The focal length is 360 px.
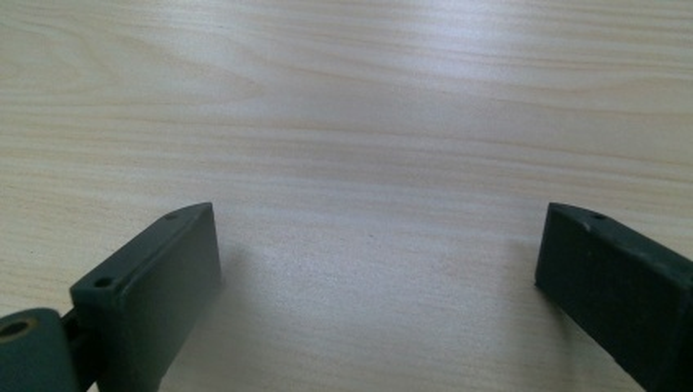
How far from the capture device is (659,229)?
4.58 inches

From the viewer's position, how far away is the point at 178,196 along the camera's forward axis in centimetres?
12.0

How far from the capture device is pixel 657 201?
0.120 metres

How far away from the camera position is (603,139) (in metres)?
0.131

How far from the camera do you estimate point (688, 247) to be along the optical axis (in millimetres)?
113

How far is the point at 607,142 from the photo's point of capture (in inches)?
5.12

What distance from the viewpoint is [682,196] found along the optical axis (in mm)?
121
